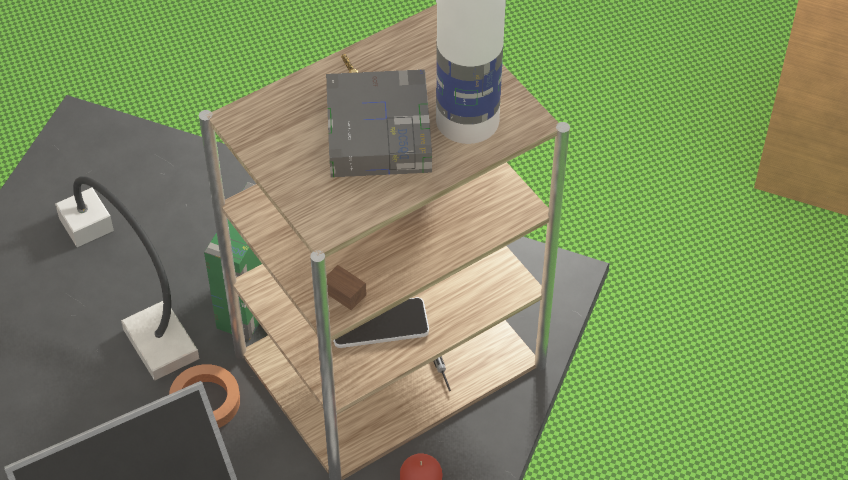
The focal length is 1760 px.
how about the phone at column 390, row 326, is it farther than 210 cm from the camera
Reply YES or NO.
YES
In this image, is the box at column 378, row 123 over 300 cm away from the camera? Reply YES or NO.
NO
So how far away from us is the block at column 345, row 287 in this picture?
In this image, the depth of the block at column 345, row 287 is roughly 247 cm.
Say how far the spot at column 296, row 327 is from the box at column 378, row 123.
A straight line from the spot at column 296, row 327 to the box at column 378, row 123 would be 46 cm long.
